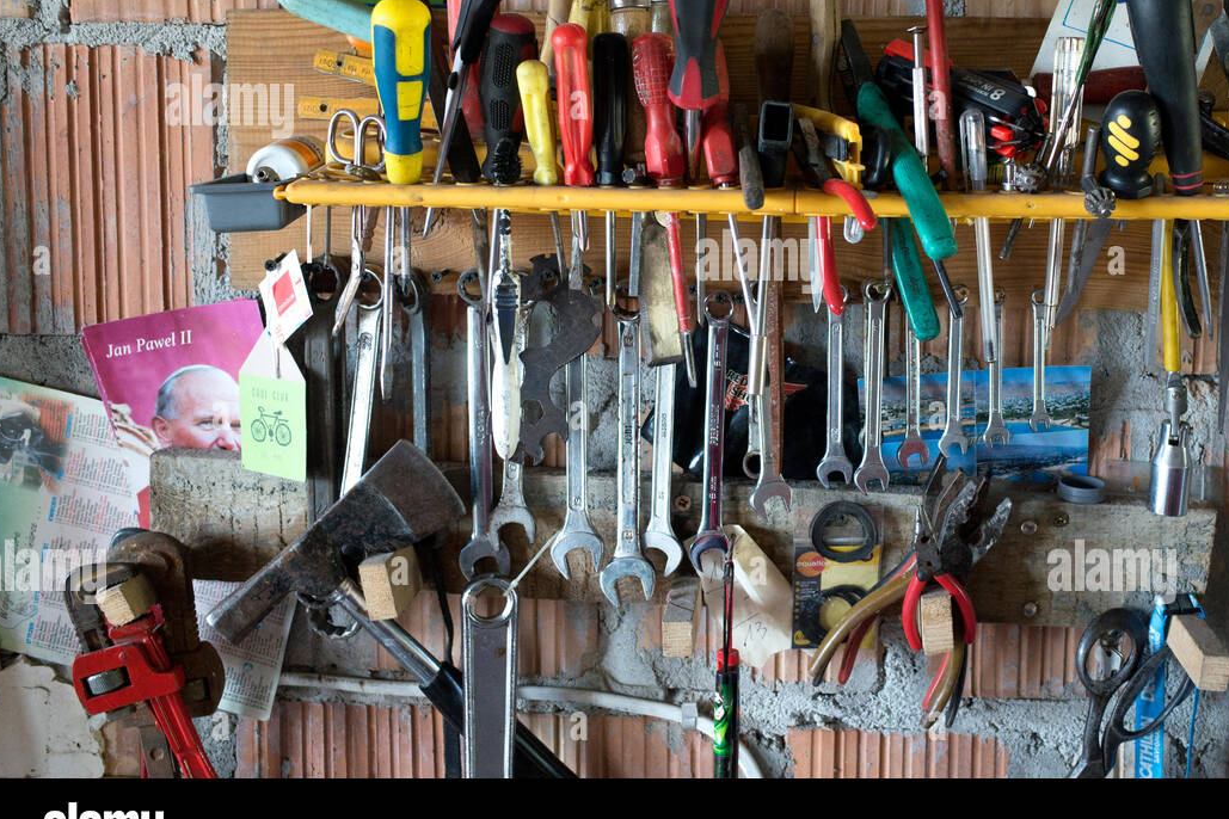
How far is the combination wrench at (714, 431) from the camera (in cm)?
93.8
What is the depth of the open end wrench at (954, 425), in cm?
93.1
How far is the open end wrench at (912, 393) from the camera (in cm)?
95.5
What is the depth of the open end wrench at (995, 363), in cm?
92.4
